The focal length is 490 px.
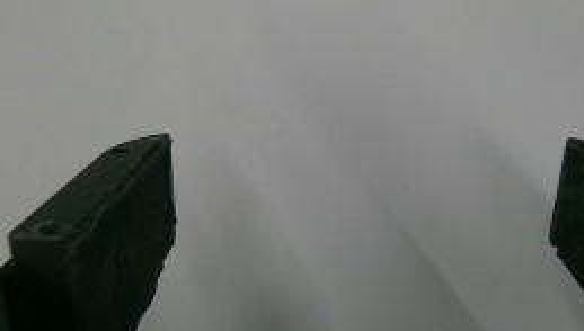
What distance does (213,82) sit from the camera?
16.2cm

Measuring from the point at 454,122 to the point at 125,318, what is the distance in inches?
4.54

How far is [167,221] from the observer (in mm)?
97

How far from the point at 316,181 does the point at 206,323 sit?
4.9 centimetres

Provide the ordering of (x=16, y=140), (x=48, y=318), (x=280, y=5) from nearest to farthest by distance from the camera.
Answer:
(x=48, y=318) → (x=16, y=140) → (x=280, y=5)

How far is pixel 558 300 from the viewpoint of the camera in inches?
5.14

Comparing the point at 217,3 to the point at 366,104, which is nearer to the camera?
the point at 366,104

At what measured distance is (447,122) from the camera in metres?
0.155

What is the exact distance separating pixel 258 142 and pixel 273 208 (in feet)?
0.073

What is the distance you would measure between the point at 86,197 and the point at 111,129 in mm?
84

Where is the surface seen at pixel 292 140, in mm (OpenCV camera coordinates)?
(0, -8, 152)

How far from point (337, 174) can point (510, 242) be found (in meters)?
0.053

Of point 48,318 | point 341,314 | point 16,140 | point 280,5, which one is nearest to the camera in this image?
point 48,318

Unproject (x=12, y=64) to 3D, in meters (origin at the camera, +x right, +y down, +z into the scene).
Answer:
(-0.094, -0.034, 0.166)

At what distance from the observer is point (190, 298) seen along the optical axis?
0.131 metres

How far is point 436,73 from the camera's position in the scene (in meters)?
0.165

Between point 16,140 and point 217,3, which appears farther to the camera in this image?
point 217,3

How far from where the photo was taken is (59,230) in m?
0.067

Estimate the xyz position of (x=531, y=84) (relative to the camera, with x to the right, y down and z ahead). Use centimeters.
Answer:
(8.2, -2.8, 16.3)

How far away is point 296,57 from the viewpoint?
0.167m

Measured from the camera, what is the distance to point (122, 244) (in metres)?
0.078

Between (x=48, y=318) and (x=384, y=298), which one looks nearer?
(x=48, y=318)
